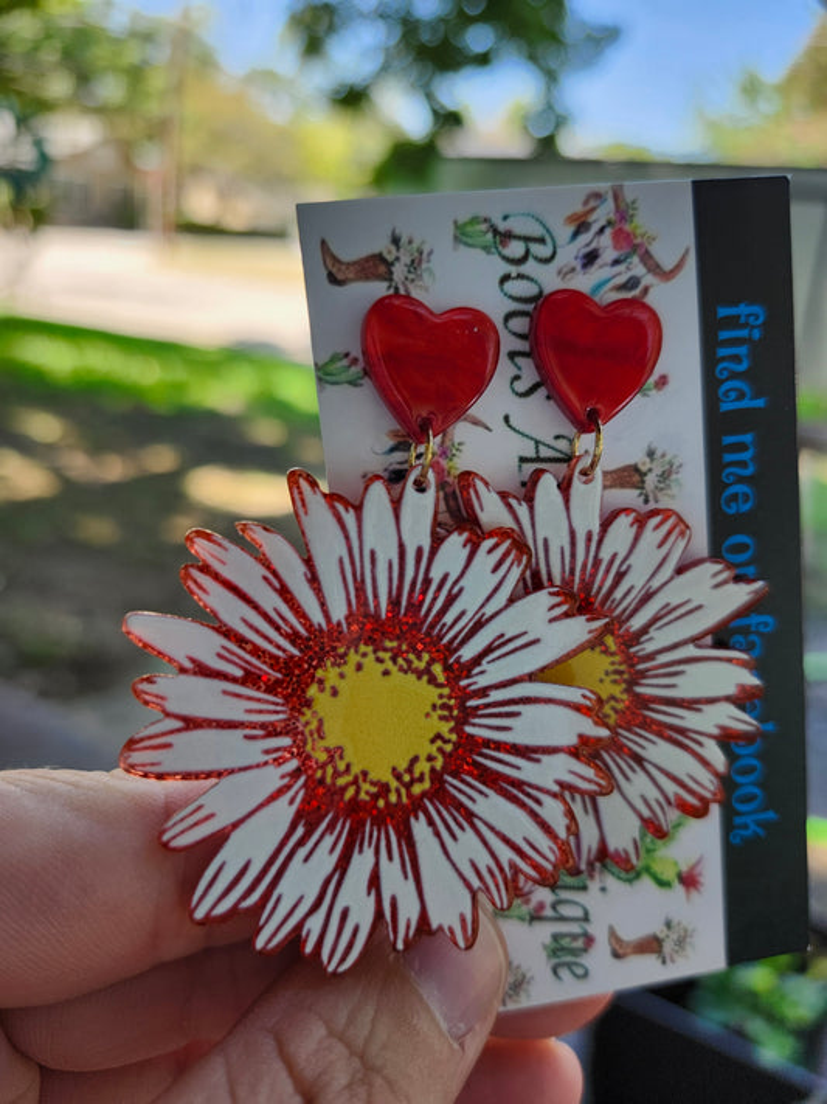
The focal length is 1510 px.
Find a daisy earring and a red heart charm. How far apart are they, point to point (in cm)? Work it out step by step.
Daisy earring: at (368, 707), depth: about 16.2 cm
Red heart charm: at (427, 361), depth: about 16.3 cm
Offset in the image plane: about 3.8 cm
Depth offset = 16.3 - 16.2 = 0.1 cm
Distance = sqrt(offset in the image plane^2 + depth offset^2) = sqrt(3.8^2 + 0.1^2) = 3.8 cm
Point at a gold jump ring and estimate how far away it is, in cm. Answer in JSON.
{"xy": [598, 444], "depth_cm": 16.7}
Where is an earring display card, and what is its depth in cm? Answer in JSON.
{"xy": [647, 469], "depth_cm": 17.3}
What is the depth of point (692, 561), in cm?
17.2
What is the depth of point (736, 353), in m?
0.17
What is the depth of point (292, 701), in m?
0.16
